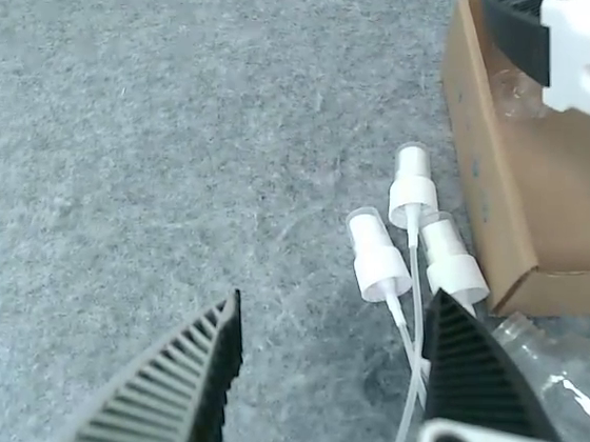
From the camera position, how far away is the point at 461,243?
8.25 inches

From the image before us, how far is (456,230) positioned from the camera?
0.214 meters

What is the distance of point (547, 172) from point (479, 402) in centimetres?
18.3

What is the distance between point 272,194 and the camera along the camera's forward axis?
24.4 cm

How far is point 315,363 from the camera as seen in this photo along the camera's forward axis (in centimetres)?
20.5

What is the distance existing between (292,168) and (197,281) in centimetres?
7.6

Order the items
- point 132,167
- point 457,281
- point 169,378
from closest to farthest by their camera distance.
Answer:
point 169,378
point 457,281
point 132,167

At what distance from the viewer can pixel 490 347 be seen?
101 mm

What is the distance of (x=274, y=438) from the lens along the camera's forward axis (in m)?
0.194

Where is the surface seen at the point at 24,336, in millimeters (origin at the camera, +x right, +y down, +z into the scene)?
(-128, 55, 225)

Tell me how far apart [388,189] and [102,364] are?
158 millimetres

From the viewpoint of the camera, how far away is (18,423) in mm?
205

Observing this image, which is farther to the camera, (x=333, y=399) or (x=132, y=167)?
(x=132, y=167)

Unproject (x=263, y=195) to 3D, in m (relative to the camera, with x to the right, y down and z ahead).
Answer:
(-0.016, -0.013, 0.245)

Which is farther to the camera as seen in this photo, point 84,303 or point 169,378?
point 84,303

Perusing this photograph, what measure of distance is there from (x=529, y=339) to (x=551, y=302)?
0.058ft

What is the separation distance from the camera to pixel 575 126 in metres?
0.244

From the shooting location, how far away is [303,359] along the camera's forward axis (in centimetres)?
20.6

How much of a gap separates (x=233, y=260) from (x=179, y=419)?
14.9 cm

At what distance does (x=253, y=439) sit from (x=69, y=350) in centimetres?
9.6

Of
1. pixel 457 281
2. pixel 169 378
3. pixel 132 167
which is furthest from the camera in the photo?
pixel 132 167

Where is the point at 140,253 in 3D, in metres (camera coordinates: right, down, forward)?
(-0.077, 0.016, 0.237)

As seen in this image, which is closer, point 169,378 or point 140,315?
point 169,378
